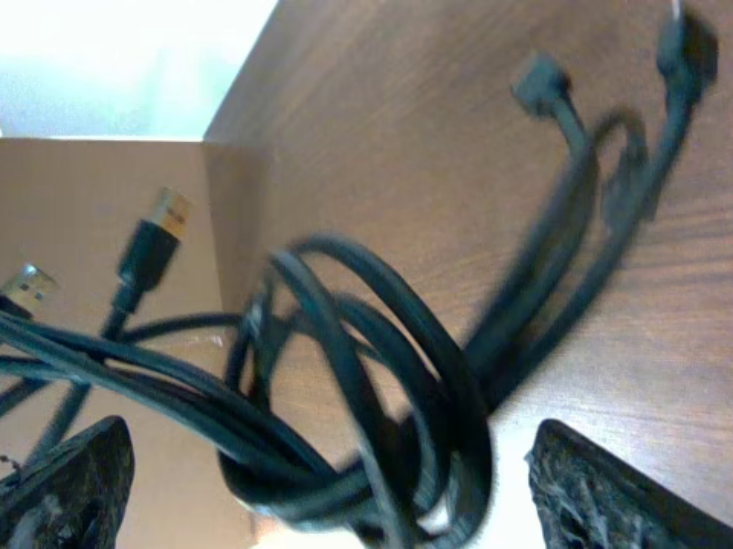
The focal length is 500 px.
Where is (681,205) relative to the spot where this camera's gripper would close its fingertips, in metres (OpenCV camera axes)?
(0.158, -0.068, 0.153)

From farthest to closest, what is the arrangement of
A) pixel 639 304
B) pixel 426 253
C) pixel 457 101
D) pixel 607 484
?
pixel 426 253, pixel 457 101, pixel 639 304, pixel 607 484

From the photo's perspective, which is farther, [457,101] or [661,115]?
[457,101]

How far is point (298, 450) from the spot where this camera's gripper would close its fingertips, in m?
0.04

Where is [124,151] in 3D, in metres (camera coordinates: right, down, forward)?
(-0.478, -0.242, 0.941)

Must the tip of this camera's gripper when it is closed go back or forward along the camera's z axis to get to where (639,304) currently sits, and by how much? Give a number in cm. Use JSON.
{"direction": "forward", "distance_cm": 17.5}

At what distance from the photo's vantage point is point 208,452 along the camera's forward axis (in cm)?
94.1

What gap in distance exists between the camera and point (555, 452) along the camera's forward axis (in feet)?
0.28

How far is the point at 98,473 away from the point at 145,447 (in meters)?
0.94

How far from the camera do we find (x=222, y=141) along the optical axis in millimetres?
894

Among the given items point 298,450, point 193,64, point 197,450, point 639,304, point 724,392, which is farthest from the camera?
point 197,450

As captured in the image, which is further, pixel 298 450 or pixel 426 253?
pixel 426 253

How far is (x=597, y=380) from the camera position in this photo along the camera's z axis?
0.29 meters

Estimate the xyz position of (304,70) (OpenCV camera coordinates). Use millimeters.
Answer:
(-74, -240, 579)

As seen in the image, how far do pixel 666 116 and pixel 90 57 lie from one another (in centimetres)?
72.0

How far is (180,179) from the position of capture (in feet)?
3.25

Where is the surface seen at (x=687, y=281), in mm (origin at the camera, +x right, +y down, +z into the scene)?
(154, 3, 248)

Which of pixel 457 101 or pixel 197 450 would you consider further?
pixel 197 450

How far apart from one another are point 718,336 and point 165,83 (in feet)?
2.61

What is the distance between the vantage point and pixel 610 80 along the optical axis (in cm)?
27.2

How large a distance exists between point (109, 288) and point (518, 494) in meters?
0.80

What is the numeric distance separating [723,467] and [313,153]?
0.47 meters

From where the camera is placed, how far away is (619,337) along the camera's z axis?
0.921 feet

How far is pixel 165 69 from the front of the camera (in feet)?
2.42

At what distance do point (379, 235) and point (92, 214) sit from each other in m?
0.68

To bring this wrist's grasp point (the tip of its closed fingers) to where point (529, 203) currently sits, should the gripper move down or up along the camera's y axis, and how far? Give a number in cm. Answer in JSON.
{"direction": "up", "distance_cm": 8.0}

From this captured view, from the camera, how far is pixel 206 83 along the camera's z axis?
0.80 metres
